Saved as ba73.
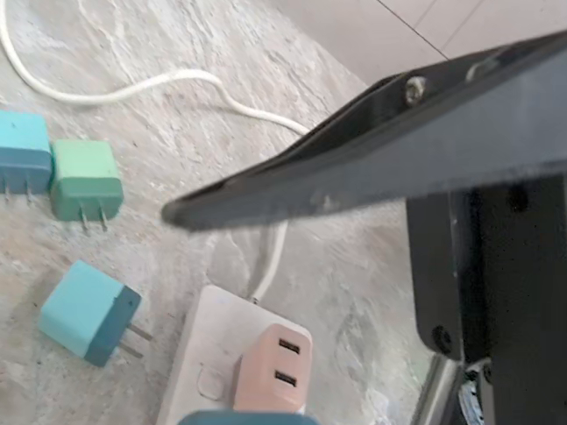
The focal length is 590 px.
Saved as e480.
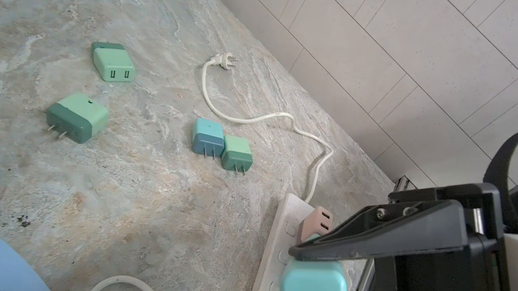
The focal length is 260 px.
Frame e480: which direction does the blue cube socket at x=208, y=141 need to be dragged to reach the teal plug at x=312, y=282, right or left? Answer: right
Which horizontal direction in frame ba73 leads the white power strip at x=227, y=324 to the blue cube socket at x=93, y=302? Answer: left
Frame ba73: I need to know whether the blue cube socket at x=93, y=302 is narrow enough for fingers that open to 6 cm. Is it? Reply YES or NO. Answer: YES.
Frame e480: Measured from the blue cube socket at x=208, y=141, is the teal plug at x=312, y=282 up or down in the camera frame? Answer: down
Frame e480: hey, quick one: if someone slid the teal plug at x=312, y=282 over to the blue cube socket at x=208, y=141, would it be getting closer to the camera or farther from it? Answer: farther
